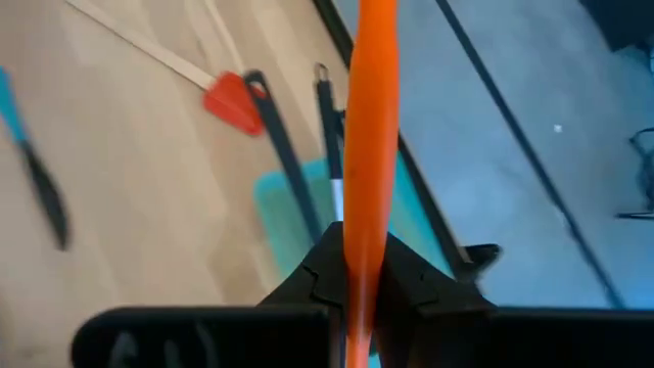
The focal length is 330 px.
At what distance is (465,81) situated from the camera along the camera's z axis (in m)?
1.668

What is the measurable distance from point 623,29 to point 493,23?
0.890m

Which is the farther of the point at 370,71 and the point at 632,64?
the point at 632,64

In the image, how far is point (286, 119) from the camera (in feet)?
1.520

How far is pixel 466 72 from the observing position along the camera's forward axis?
1685mm

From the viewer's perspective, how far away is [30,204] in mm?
358

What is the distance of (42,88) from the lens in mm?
388

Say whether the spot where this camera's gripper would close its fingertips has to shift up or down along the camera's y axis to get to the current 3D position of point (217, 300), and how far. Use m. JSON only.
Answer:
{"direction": "down", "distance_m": 0.117}

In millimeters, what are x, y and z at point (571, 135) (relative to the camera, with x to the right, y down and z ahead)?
(1343, -262, 1796)

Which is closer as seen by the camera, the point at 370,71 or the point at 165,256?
the point at 370,71

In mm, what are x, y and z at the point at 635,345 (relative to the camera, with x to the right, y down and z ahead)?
(33, 17, 35)

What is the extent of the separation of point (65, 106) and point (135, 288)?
0.756 feet

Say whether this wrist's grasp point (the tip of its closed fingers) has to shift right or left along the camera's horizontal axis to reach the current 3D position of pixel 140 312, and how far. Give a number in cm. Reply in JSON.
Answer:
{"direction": "left", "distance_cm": 3.0}

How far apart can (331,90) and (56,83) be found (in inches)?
12.98

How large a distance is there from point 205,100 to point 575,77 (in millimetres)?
2246

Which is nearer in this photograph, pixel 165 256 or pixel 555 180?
pixel 165 256

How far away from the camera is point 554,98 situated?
1825 mm

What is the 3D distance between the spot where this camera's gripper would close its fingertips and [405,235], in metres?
0.346

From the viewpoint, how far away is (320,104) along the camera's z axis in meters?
0.372

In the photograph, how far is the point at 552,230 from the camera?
5.290ft

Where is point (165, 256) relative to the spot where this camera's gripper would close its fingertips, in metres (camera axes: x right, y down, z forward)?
(-0.196, 0.065, 0.273)

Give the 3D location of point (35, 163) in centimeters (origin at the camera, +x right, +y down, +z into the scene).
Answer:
(-32.5, -2.3, 36.8)

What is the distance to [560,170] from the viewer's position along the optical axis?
171.6cm

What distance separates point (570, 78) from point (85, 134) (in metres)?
2.338

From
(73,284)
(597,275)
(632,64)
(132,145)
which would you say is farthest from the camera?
(632,64)

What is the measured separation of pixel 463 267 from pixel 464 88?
142.9 centimetres

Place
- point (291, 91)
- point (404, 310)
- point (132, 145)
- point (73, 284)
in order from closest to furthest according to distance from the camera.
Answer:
1. point (404, 310)
2. point (73, 284)
3. point (132, 145)
4. point (291, 91)
